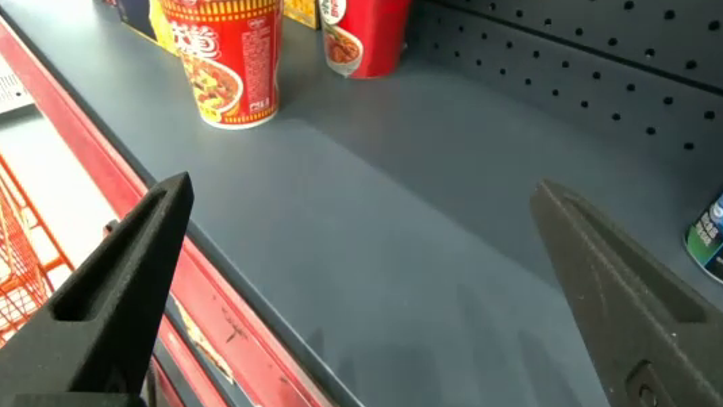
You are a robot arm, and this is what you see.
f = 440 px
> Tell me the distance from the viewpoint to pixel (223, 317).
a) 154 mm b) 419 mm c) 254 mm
c) 254 mm
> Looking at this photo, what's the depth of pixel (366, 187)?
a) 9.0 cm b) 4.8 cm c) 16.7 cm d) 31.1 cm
d) 31.1 cm
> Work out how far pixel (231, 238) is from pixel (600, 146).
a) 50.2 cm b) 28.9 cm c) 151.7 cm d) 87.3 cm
b) 28.9 cm
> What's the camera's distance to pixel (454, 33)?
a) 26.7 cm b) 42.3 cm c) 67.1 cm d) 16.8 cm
b) 42.3 cm
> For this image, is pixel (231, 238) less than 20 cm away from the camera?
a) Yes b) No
b) No
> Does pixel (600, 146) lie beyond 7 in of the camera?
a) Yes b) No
a) Yes
